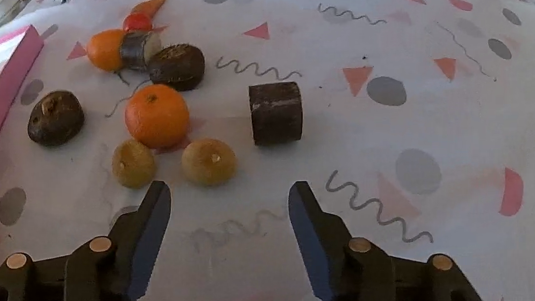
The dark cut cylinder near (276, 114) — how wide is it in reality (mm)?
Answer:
28
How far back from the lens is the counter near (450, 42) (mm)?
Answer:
208
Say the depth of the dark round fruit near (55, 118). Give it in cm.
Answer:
18.4
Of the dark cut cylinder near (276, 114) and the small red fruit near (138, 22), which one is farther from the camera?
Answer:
small red fruit
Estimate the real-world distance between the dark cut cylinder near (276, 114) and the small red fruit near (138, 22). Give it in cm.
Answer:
17.3
